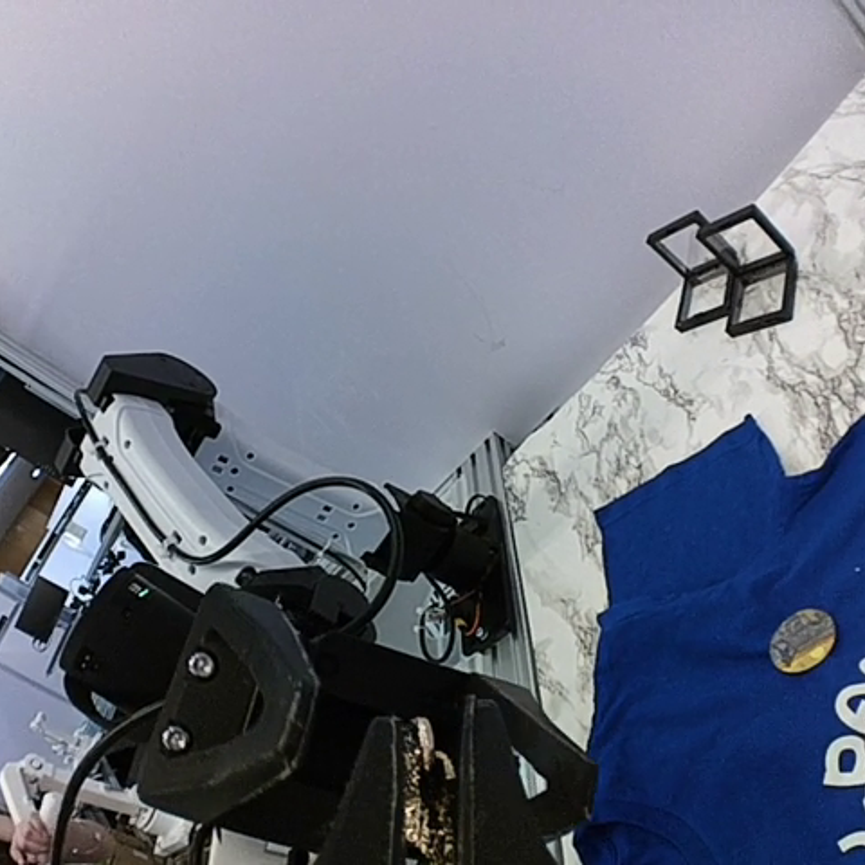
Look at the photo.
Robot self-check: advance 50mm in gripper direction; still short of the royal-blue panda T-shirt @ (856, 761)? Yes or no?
yes

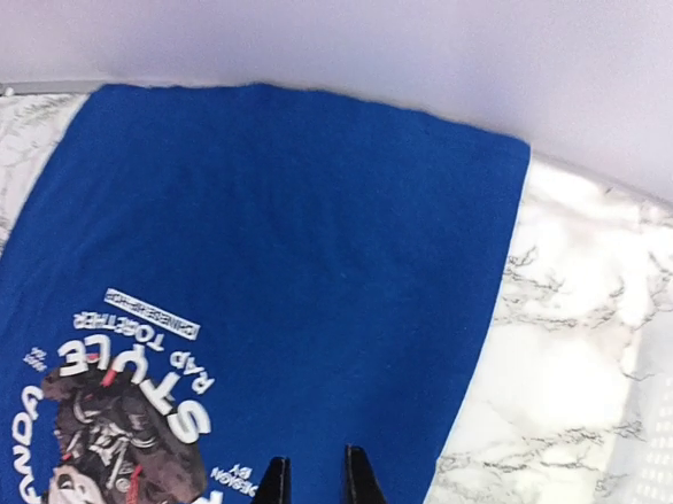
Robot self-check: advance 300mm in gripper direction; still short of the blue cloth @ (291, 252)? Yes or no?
no

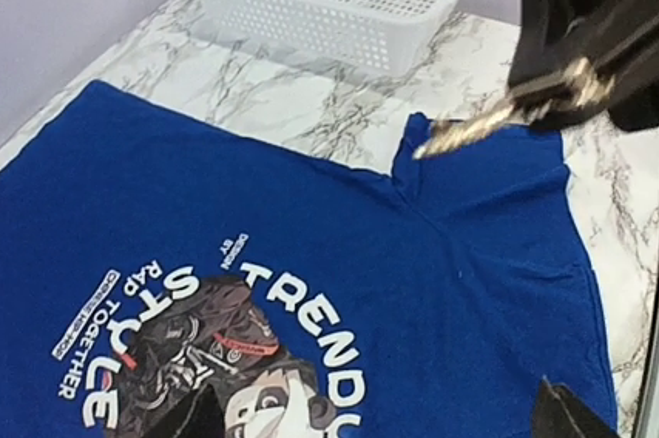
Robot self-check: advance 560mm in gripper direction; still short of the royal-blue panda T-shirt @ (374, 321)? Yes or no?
no

